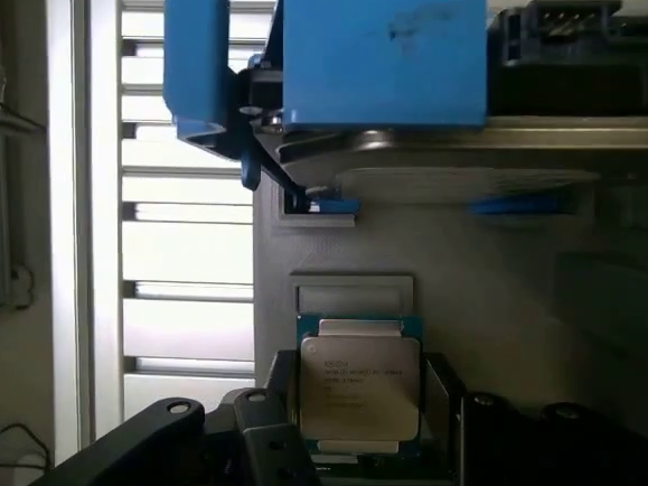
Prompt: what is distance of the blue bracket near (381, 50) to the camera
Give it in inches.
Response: 2.2 in

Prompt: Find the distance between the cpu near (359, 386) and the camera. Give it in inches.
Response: 5.6 in

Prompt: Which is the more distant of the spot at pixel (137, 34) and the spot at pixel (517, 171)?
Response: the spot at pixel (137, 34)

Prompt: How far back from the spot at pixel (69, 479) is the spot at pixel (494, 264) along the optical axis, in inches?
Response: 5.4 in

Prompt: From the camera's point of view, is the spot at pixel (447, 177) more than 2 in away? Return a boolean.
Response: true

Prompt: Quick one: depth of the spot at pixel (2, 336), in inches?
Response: 42.5 in

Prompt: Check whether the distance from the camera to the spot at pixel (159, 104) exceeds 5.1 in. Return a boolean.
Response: true

